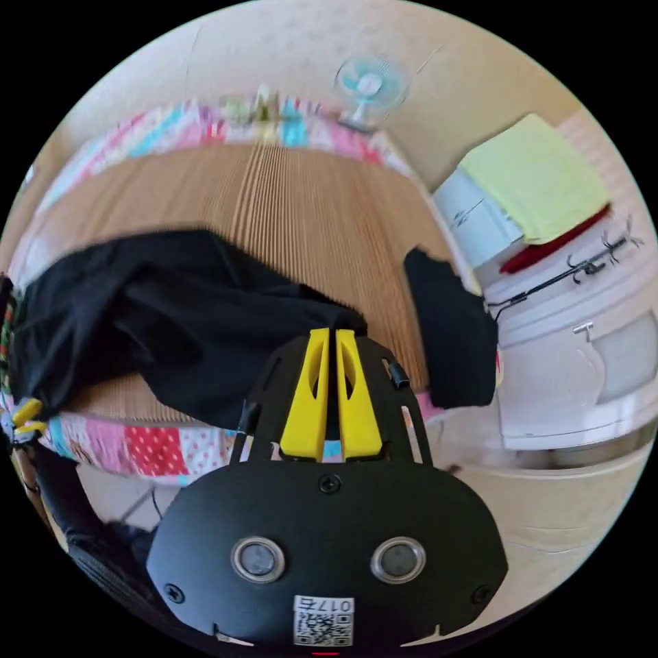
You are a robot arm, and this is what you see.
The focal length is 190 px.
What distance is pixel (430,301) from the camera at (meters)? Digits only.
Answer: 0.350
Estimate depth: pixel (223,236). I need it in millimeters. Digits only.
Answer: 296
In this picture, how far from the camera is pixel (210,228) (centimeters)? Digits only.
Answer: 27.9
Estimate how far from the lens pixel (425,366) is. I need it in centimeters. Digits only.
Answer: 32.7
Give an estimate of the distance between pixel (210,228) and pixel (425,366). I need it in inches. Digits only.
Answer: 18.5
